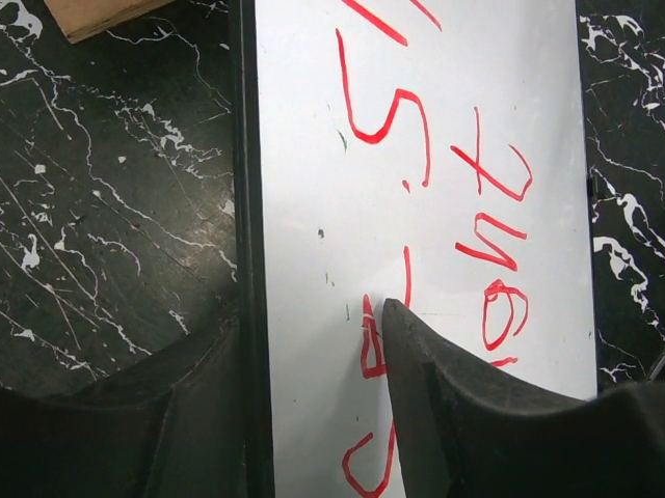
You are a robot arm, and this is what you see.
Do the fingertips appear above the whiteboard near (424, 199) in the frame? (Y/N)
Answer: N.
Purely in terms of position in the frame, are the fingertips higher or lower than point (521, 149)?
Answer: Lower.
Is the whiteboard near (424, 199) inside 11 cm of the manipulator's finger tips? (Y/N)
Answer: Y.
